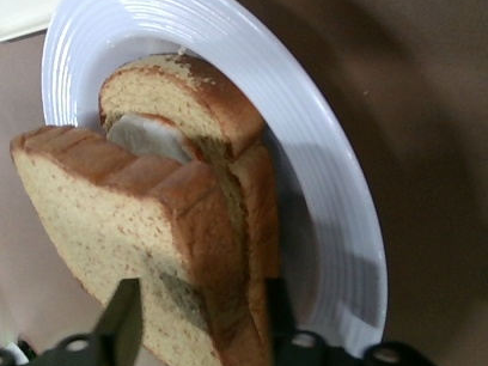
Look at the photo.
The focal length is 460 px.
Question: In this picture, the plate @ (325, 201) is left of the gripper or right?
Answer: right

